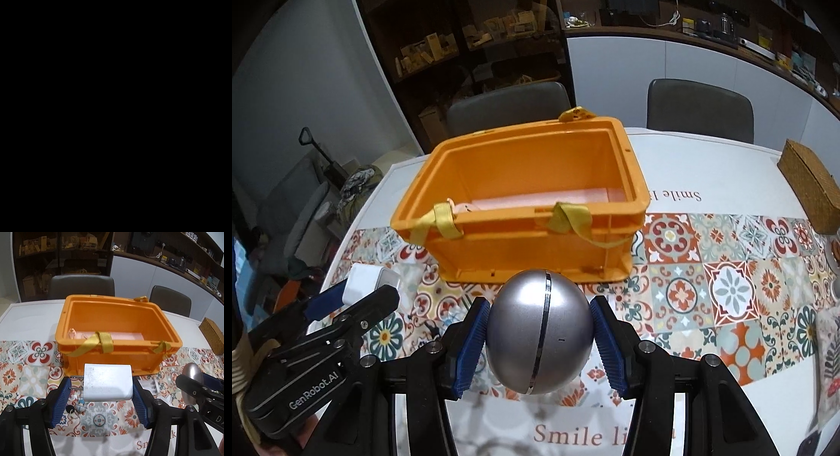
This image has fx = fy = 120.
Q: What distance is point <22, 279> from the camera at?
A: The z-distance from the camera to point <22, 279> is 30.3 in.
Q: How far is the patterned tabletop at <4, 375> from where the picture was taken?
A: The range from the camera to the patterned tabletop at <4, 375> is 9.5 in.
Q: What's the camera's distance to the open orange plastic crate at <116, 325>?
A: The estimated depth of the open orange plastic crate at <116, 325> from the camera is 16.2 in.
